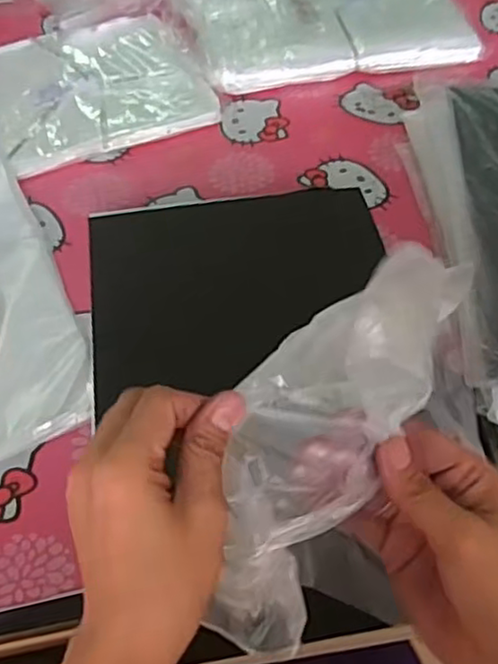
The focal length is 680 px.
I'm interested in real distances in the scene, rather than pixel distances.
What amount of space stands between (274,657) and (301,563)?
0.283 ft

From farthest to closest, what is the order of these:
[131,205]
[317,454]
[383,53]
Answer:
[383,53]
[131,205]
[317,454]

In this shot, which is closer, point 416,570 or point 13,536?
point 416,570

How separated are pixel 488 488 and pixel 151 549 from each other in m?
0.159

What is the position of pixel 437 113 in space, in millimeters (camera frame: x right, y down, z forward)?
(193, -224, 688)

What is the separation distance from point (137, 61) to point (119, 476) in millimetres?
630

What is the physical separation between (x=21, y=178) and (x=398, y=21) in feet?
1.611

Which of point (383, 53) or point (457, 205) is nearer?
point (457, 205)

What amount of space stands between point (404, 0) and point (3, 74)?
19.70 inches

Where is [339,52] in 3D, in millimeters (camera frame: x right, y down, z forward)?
(106, -327, 784)

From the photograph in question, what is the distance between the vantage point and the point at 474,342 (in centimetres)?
50.5

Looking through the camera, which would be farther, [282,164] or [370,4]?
[370,4]

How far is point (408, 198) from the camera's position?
67.1cm

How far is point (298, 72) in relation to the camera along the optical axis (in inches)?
30.49

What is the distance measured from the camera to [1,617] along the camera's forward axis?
441mm

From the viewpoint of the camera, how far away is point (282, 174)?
2.291 ft

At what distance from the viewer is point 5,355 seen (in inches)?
21.77

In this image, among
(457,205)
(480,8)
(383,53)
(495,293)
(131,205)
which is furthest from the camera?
(480,8)

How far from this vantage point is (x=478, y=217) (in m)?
0.588

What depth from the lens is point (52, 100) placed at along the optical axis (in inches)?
29.23

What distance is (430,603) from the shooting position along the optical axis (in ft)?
1.062

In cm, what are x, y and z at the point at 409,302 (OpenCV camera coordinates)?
(7.3, -1.3, 30.8)

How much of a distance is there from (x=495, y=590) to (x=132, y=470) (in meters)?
0.168
